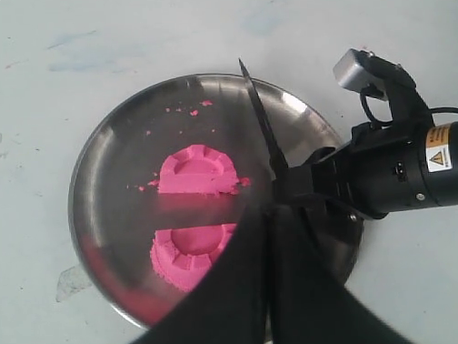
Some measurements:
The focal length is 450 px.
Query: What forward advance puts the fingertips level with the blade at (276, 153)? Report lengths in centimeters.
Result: Around 27.5 centimeters forward.
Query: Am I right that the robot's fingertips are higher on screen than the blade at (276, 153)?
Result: No.
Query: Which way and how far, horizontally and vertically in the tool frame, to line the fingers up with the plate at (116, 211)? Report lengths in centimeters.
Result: To line the gripper up with the plate at (116, 211) in its own frame, it should move 12.8 centimeters to the left and 14.0 centimeters down.
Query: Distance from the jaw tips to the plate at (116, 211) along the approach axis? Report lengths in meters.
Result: Something like 0.235 meters.
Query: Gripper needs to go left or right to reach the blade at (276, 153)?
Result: My answer: right.
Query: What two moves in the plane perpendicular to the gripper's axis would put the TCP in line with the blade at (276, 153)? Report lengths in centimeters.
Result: It's 1.1 centimeters to the right and 10.3 centimeters down in the gripper's frame.
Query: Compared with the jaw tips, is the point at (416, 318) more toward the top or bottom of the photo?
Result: The point at (416, 318) is closer to the bottom edge than the jaw tips.
